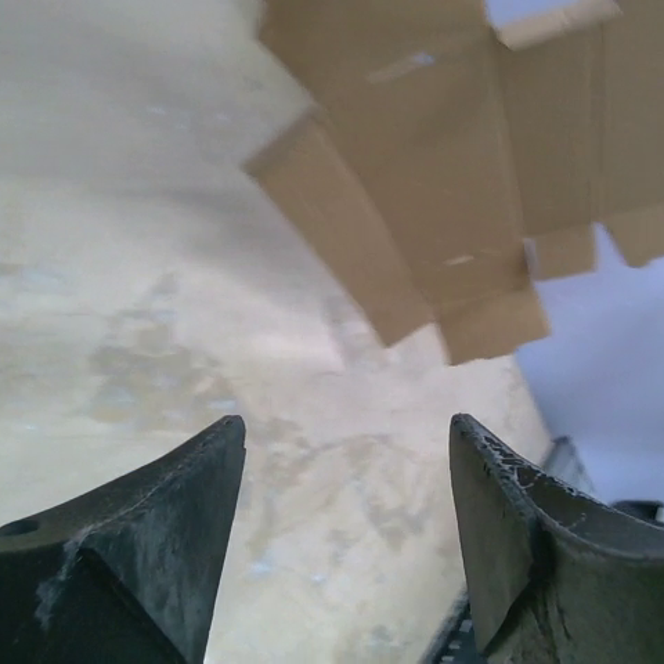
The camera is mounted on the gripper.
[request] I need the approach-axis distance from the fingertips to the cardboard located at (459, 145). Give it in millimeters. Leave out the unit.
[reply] 199
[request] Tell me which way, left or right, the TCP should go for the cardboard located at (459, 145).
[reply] right
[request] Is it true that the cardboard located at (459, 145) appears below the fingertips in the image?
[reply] no
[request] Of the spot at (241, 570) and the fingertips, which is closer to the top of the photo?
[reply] the fingertips
